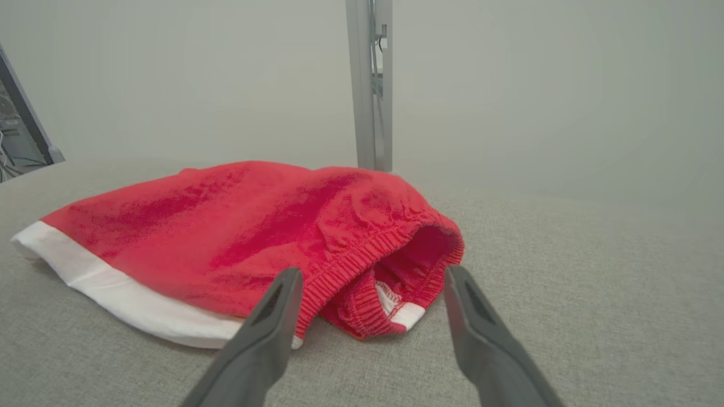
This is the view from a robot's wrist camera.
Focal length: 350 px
Estimate the distance from the camera to the garment at (248,232). Reply in plain English. Judging by eye, the garment at (248,232) is 21.8 cm from the camera.
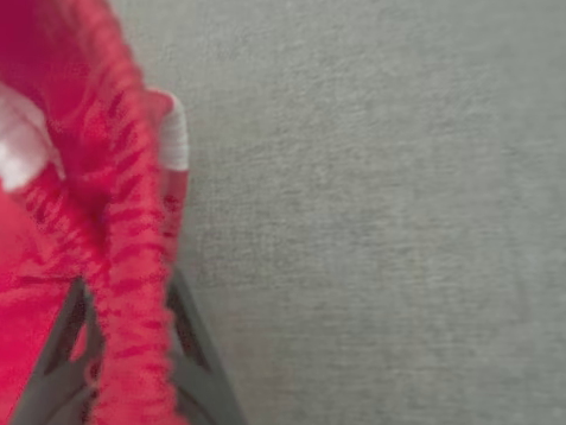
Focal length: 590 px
Estimate the distance from the camera to pixel (447,37). Reply in plain English. Judging by eye, pixel (447,37) is 15.5 cm from the camera.
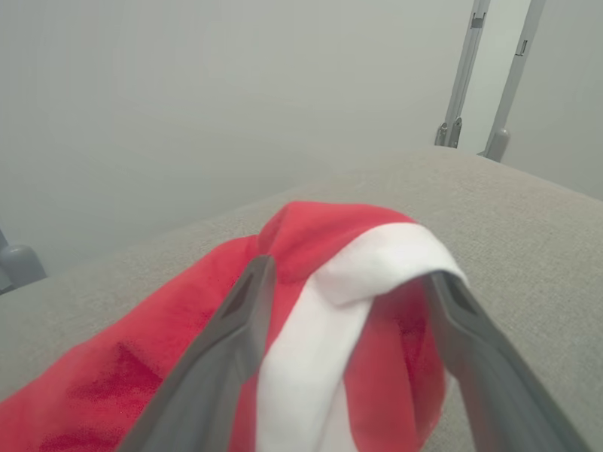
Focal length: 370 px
Estimate the distance from the camera to pixel (159,134). Reply in plain English. Judging by eye, pixel (159,134) is 55.0 cm from the camera.
